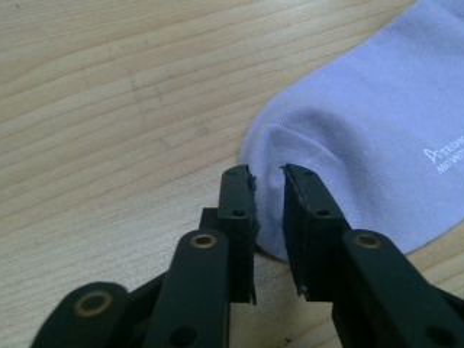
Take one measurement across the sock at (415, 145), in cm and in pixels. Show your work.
Actual size ≈ 8.3 cm
Edges: (353, 51), (463, 218)
Size in the image = √((463 − 353)² + (218 − 51)²) = 200 px
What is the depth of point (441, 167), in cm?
11.0
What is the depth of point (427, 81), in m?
0.126
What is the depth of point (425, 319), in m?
0.048
